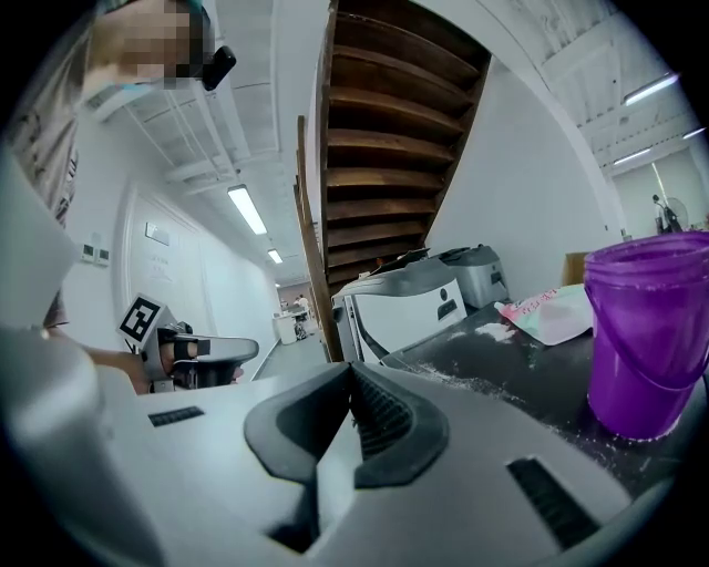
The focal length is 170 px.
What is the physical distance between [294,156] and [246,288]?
241.3 centimetres

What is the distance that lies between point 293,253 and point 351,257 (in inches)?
131.66

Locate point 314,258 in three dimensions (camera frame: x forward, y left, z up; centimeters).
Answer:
(169.4, 41.6, 25.7)

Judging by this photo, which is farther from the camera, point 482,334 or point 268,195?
point 268,195

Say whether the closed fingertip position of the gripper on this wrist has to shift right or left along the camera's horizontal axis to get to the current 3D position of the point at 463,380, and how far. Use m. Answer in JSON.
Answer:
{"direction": "right", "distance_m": 0.189}

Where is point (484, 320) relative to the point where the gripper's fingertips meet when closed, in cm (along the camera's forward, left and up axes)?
(31.0, -39.3, -5.8)

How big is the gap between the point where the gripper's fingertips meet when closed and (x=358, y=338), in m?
0.727

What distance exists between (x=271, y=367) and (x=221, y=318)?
1375 mm

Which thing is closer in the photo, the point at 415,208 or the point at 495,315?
the point at 495,315

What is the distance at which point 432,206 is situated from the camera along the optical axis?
1555 millimetres

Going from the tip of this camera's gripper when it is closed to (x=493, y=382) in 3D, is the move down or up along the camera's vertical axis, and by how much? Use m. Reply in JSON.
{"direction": "down", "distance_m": 0.101}

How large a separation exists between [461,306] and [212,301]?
231.3 centimetres

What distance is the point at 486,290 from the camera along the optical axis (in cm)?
92.5

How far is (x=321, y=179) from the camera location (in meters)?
1.012

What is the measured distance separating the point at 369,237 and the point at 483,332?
136.9 cm

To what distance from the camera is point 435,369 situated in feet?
0.944

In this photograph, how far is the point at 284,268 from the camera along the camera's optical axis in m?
4.125

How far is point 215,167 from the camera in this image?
103.9 centimetres

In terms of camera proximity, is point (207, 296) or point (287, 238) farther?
point (287, 238)

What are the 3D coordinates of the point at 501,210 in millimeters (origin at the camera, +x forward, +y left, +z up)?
(942, -1085, 535)

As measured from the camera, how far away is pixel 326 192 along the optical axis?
109.0 cm

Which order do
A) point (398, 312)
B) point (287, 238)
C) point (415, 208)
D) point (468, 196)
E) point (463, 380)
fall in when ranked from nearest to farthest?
point (463, 380) → point (398, 312) → point (468, 196) → point (415, 208) → point (287, 238)

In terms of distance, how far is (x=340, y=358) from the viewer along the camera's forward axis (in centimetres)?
166.2

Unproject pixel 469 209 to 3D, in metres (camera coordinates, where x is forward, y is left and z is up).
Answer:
(1.194, -0.978, 0.627)

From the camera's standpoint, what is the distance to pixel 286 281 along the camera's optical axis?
4126mm

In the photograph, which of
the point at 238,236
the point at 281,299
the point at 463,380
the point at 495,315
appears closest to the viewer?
the point at 463,380

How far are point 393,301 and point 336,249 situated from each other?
1191 millimetres
